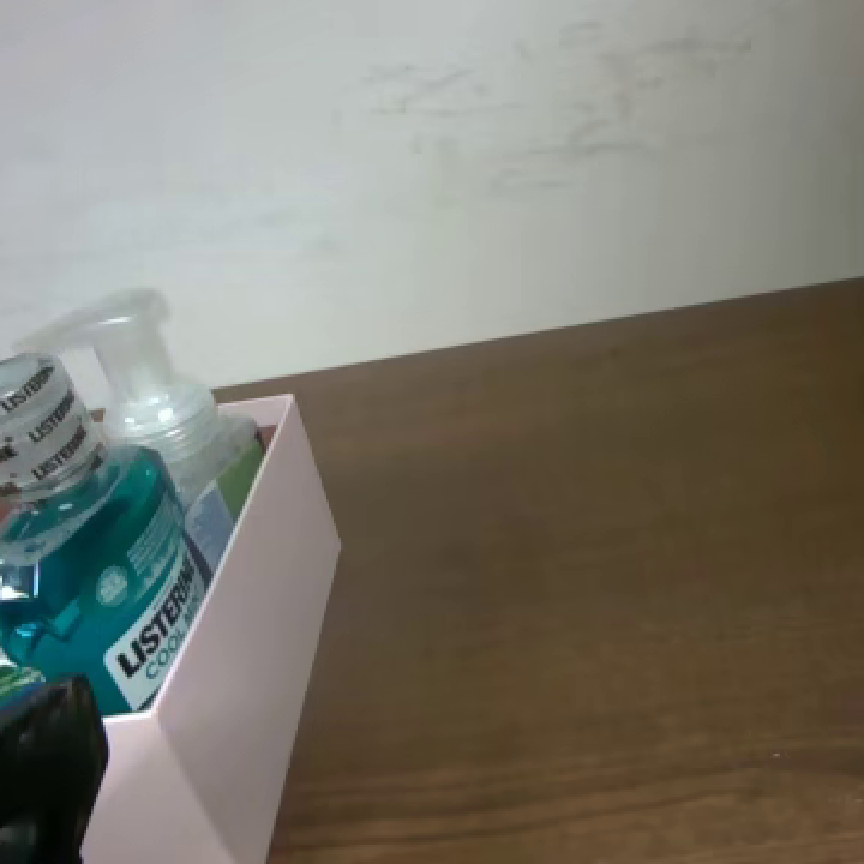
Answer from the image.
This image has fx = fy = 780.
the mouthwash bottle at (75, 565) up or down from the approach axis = down
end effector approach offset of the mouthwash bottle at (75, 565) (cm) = 10.9
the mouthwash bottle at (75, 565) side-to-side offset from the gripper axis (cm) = left 11.3
